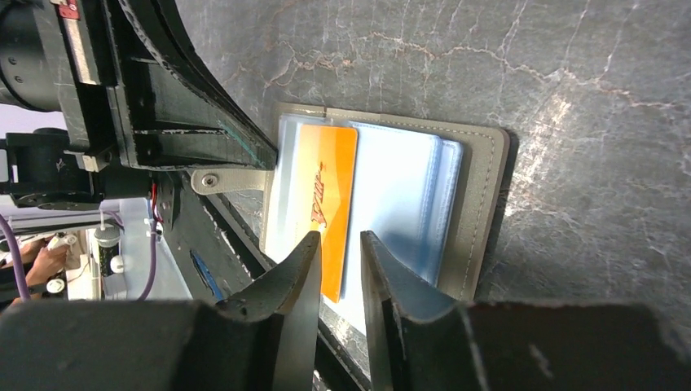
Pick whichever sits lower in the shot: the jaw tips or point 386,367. point 386,367
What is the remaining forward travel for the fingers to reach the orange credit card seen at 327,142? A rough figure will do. ~6 cm
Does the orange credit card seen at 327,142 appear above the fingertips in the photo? yes
